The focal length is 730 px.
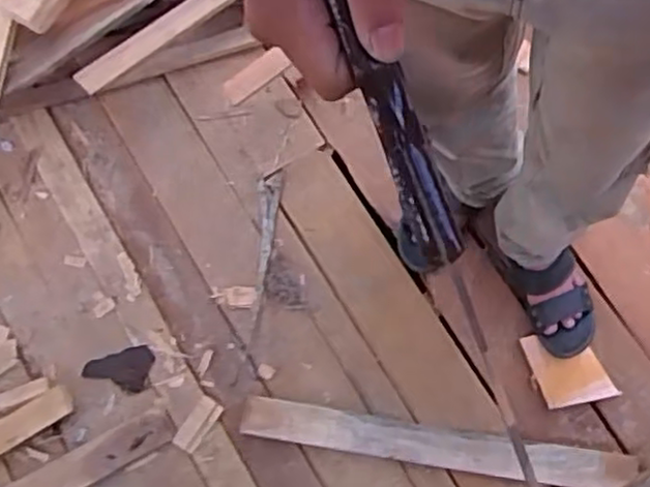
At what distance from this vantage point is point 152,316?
1289 millimetres

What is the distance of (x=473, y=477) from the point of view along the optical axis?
110.5cm

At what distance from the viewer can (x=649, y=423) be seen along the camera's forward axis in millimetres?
1092

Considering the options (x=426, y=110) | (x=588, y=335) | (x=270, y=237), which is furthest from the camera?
(x=270, y=237)

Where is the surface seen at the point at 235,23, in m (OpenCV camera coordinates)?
(-0.155, -0.402, 1.363)

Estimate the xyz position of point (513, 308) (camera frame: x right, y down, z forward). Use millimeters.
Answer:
(310, 106, 1157)

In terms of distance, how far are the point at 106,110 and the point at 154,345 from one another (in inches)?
17.18

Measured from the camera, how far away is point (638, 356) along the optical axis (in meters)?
1.12

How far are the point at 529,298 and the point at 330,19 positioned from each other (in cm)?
94.0

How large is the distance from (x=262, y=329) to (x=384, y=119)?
951 mm

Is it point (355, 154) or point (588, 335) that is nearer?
point (588, 335)

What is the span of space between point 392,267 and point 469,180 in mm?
235

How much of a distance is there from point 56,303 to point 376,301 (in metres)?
0.54

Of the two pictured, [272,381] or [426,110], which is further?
[272,381]

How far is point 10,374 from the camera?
1.29 m

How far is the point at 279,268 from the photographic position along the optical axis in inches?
49.35

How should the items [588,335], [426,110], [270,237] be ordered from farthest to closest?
1. [270,237]
2. [588,335]
3. [426,110]

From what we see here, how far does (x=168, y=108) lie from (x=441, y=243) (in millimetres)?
1133

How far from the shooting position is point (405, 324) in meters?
1.20

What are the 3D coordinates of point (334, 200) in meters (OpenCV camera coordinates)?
(0.023, -0.075, 1.268)

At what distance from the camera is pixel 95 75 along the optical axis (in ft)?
4.05

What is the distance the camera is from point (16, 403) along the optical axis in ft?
4.11
